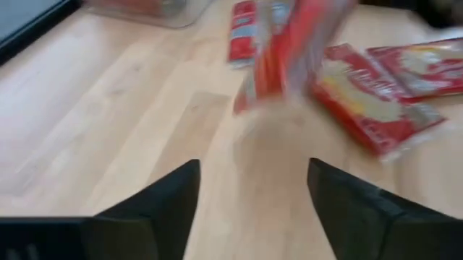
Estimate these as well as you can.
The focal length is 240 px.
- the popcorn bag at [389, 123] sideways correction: 15.3 cm right.
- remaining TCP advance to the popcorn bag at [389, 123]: 13.6 cm.
